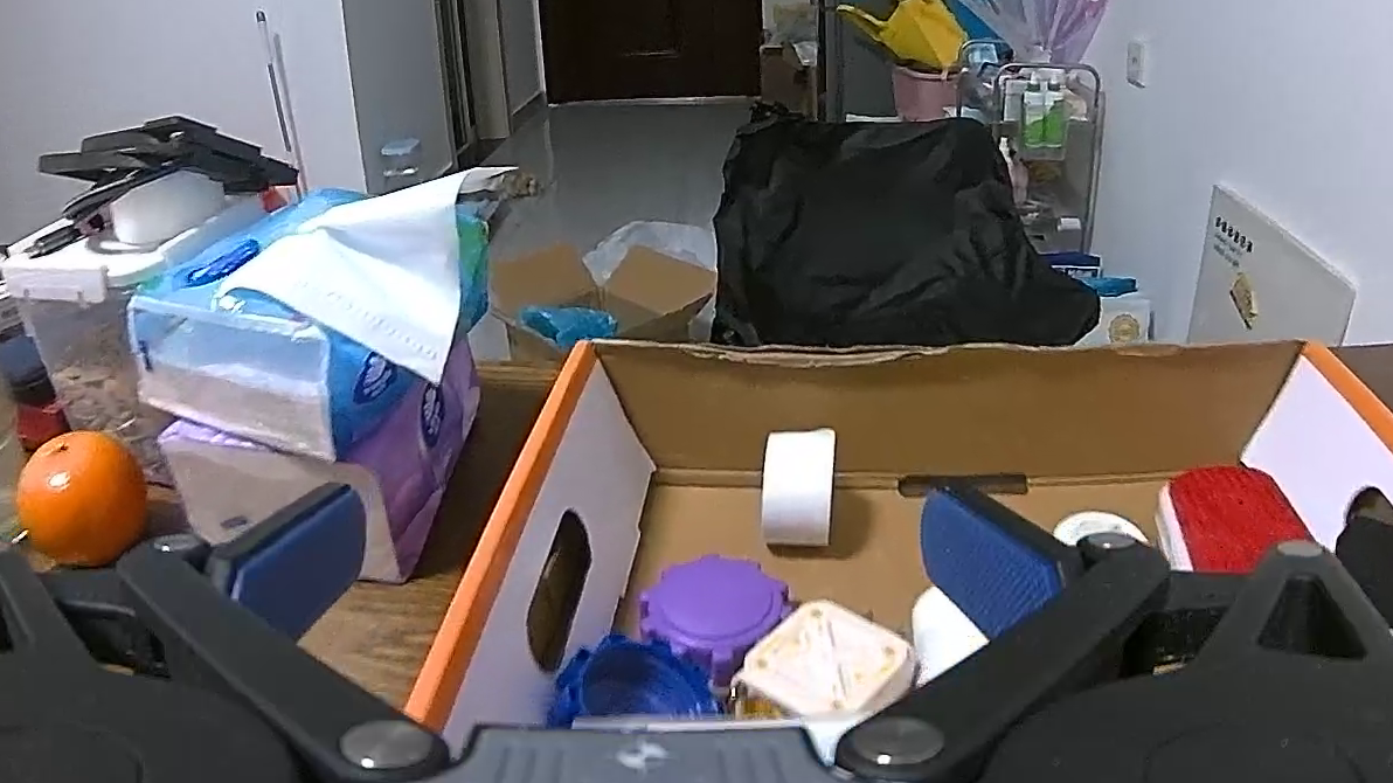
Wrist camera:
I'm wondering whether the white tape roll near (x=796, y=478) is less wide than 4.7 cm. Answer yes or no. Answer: yes
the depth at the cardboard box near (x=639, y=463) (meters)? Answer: 0.362 m
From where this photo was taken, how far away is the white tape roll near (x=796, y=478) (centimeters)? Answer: 31.3 cm
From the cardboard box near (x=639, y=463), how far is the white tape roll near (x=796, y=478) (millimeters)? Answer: 76 mm
